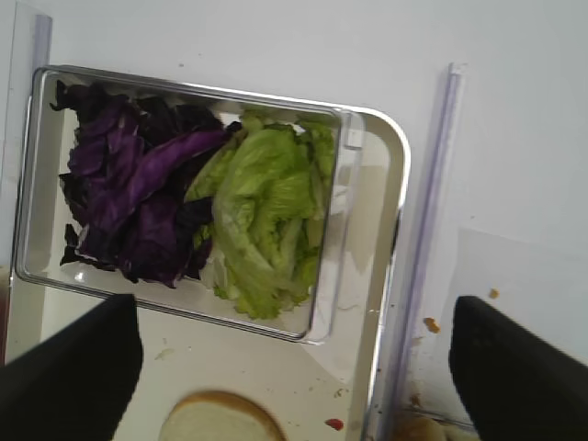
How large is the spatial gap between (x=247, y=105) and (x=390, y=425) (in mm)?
230

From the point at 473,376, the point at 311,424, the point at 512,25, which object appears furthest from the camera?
the point at 311,424

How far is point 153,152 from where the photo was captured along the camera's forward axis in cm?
28.8

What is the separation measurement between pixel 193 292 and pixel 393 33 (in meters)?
0.220

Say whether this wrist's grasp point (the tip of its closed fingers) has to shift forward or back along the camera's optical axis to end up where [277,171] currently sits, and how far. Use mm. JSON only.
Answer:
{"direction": "forward", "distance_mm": 141}

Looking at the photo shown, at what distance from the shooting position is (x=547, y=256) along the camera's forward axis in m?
0.281

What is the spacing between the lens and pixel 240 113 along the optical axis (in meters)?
0.296

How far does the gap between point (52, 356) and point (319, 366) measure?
0.242 metres

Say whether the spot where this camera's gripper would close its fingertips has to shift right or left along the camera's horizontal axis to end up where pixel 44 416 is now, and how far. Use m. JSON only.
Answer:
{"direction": "left", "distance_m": 0.043}

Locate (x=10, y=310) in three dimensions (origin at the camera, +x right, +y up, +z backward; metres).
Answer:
(-0.201, -0.073, -0.317)

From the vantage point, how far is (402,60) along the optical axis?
0.944 feet

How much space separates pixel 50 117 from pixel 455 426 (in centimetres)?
33.5

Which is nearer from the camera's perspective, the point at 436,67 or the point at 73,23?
the point at 436,67

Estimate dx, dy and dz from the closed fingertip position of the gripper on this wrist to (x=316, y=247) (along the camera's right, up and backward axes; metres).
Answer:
(0.012, 0.008, -0.151)

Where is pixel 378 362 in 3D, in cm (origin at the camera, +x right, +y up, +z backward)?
(5.5, -10.3, -29.9)

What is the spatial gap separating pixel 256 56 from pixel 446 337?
0.734 feet

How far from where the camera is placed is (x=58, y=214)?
32.9cm

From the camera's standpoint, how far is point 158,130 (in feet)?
0.975

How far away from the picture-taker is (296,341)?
0.308 m

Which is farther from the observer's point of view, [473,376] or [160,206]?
[160,206]

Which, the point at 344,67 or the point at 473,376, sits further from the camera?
the point at 344,67

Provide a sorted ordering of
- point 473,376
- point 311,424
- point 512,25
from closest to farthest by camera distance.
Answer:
point 473,376
point 512,25
point 311,424

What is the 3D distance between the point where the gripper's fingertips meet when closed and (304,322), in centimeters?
19.2

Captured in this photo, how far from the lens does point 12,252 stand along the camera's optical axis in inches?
12.49

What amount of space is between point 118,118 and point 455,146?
21.7 cm

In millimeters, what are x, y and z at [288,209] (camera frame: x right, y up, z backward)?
(-5, -1, -268)

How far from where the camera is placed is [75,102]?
29.5 centimetres
